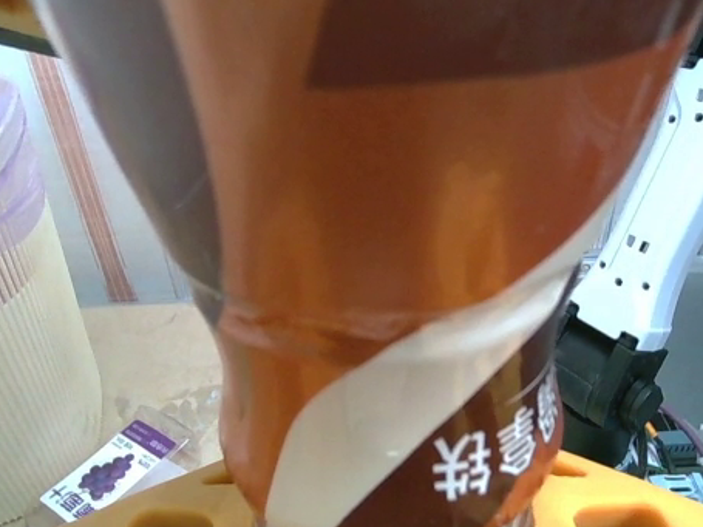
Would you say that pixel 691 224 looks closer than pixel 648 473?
Yes

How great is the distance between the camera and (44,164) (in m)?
0.72

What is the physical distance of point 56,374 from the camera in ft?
1.59

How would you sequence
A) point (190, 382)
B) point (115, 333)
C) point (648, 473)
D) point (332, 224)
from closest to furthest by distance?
point (332, 224)
point (648, 473)
point (190, 382)
point (115, 333)

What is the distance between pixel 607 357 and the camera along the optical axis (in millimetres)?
412

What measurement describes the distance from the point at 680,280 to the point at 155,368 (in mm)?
506

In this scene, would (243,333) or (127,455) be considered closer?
(243,333)

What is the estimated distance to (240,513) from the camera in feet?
0.23

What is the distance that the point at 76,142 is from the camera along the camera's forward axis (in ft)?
2.30

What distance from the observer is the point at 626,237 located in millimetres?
400

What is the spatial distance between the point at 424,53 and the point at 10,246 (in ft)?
1.46

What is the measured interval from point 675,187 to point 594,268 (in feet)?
0.25

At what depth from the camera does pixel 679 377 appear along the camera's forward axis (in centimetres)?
58.7

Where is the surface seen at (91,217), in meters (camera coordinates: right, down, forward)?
(-0.319, -0.057, 0.757)

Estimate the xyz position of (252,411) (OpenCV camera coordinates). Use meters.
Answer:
(-0.009, 0.014, 0.059)

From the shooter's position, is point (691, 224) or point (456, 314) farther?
point (691, 224)

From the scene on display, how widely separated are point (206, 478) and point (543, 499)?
43mm

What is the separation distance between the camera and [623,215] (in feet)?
1.32

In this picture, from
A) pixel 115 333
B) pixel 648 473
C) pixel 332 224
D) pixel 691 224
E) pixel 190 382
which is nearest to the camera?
pixel 332 224

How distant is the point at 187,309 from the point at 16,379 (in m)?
0.28

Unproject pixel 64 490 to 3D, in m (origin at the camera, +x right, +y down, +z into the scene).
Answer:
(-0.222, 0.176, 0.478)

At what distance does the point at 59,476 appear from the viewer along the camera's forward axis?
0.52 meters

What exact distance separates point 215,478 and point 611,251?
38.5cm
